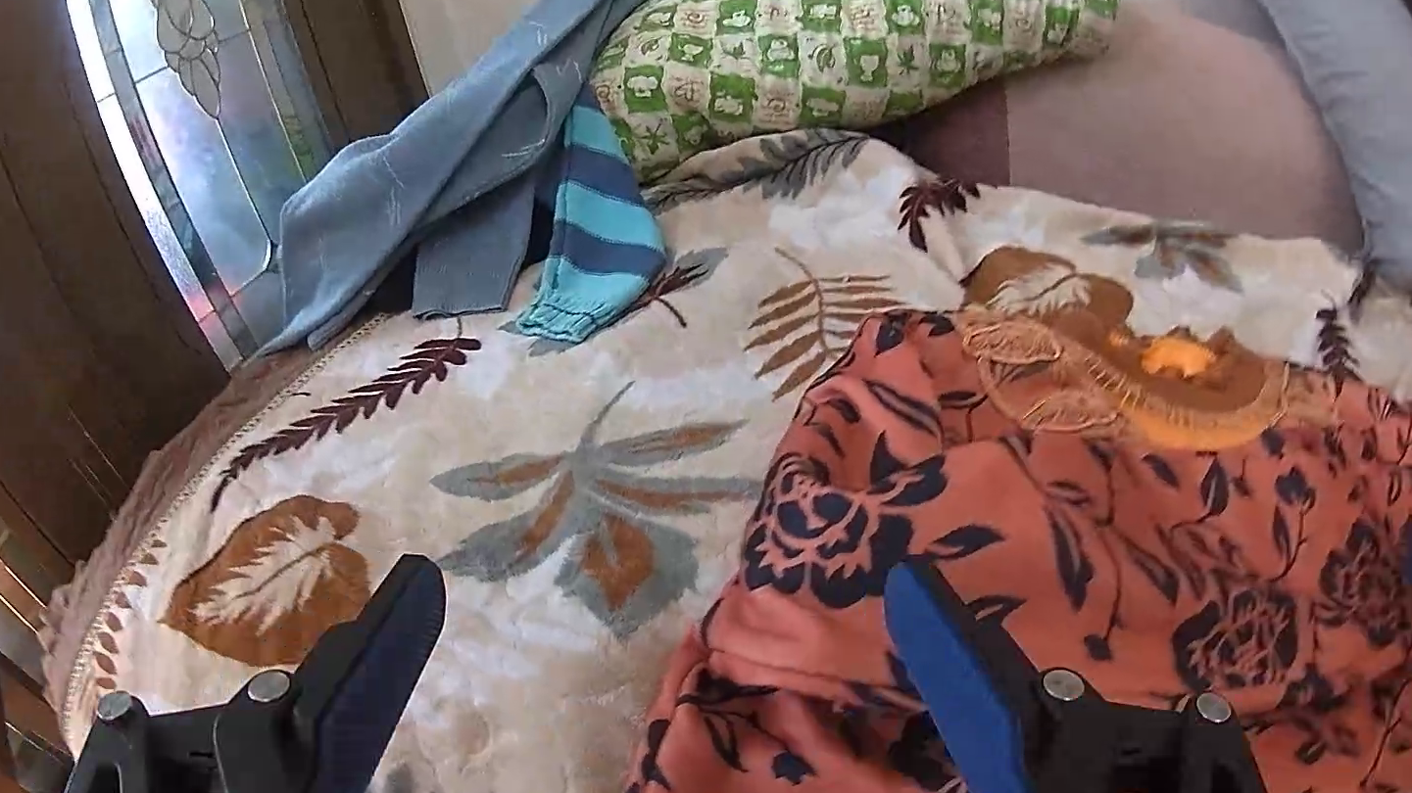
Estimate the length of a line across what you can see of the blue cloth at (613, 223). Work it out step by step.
True span ≈ 8.8 cm
Edges: (554, 211), (660, 233)
Apparent span = sqrt((660 - 554)^2 + (233 - 211)^2) = 108 px
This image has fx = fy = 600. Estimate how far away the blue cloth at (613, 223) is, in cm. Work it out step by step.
Distance from the camera = focal length * true span / apparent span = 600 * 8.8 / 108 = 48.9 cm
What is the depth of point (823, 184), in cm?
47.5
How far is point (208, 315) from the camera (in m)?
0.701
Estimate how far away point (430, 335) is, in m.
0.443
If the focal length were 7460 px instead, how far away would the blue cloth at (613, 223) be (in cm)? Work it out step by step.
Distance from the camera = focal length * true span / apparent span = 7460 * 8.8 / 108 = 607.9 cm
